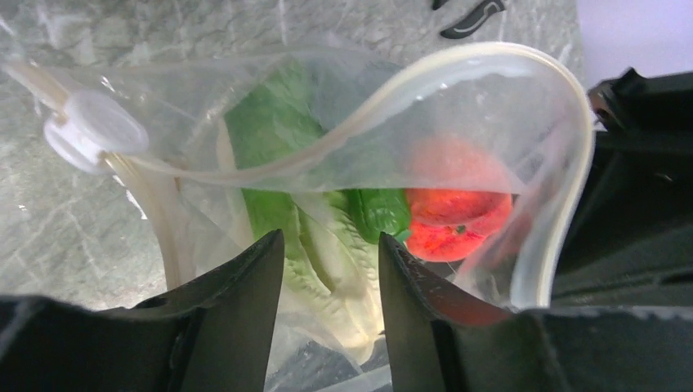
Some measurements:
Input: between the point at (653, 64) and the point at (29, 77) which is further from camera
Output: the point at (653, 64)
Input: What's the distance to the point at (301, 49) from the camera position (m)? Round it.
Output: around 0.28 m
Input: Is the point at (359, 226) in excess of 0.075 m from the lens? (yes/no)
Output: yes
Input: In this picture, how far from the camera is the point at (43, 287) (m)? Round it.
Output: around 0.21 m
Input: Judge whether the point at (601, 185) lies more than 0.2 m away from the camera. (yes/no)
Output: no
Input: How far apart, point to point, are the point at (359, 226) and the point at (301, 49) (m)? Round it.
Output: around 0.17 m
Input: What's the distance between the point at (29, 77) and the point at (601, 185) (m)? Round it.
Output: around 0.29 m
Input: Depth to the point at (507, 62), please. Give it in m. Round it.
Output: around 0.11 m
